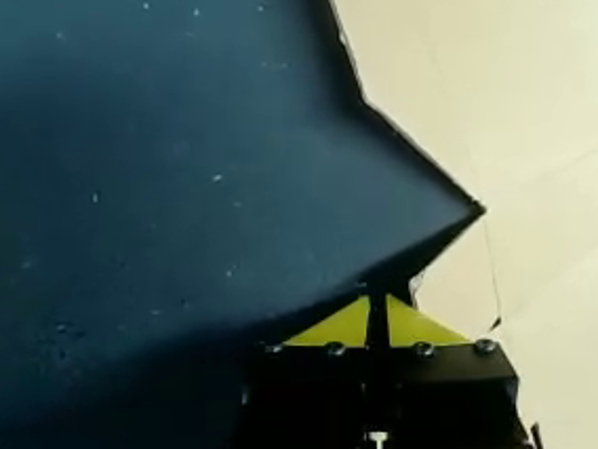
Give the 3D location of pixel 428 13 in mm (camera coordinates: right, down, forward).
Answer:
(42, -70, 132)

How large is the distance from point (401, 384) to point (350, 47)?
0.09m

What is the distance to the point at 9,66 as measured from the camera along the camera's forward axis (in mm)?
86

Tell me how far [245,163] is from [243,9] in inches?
1.66

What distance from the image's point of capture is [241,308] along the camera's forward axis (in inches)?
4.11

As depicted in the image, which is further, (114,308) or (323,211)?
(323,211)

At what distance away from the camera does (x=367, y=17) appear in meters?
0.12

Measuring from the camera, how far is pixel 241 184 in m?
0.11

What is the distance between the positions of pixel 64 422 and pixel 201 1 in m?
0.11

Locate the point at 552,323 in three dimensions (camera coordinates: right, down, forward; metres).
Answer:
(0.092, 0.041, 0.145)

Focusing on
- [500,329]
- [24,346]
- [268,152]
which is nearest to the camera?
[24,346]

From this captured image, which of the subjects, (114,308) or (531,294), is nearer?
(114,308)

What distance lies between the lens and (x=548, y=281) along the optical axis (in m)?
0.14

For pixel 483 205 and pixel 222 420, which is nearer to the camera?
pixel 222 420

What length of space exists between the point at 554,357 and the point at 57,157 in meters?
0.17

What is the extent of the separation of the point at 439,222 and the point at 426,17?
2.68 inches

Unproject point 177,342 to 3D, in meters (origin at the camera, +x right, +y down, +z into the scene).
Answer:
(-0.028, 0.028, 0.098)

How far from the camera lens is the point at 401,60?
12.4 centimetres

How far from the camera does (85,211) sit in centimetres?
9.2

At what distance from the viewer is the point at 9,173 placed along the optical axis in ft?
0.28

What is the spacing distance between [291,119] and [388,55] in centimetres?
3.7

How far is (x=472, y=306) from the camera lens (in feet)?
0.42

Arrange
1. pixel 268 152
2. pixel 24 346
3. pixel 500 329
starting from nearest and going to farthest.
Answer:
pixel 24 346
pixel 268 152
pixel 500 329
